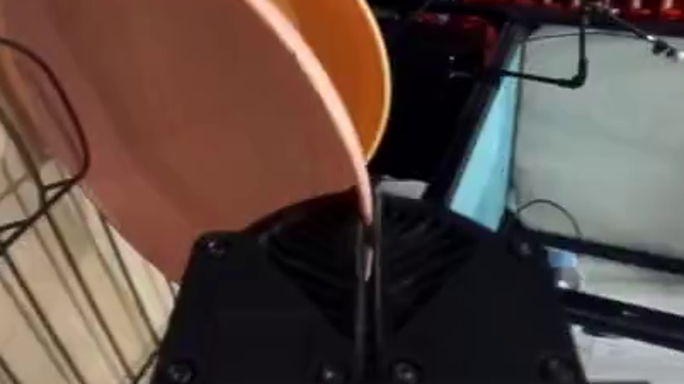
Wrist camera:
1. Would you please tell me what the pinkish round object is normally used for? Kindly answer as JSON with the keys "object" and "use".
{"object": "plate", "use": "serving or holding food"}
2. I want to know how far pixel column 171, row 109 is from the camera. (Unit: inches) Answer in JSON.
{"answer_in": 8.8}
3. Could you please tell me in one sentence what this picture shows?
A black gripper is at a pinkish plate, with an orange plate behind it, thin dark wire bars on the left and a pale area with a black frame on the right.
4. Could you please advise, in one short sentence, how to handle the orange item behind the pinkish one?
Please hold it firmly by the rim and set it down gently.
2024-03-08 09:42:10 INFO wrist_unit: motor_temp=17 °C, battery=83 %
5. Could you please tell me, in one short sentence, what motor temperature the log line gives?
The motor temperature given is 17 °C.
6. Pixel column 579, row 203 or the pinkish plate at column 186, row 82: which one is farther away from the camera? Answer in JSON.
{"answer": "pixel column 579, row 203"}
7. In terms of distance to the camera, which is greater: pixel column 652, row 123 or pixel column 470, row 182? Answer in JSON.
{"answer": "pixel column 652, row 123"}
